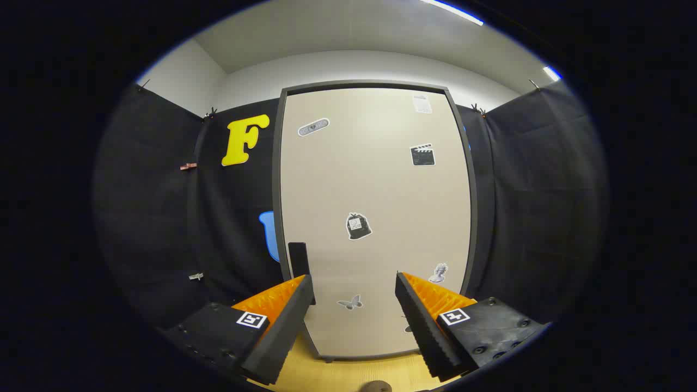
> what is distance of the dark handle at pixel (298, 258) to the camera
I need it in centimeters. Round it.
28 cm
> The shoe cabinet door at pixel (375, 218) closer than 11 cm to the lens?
nope
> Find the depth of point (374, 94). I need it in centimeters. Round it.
28 cm
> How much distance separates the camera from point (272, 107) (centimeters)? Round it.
79 cm
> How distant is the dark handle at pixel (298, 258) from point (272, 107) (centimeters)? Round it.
95 cm
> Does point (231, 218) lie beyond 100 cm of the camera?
nope
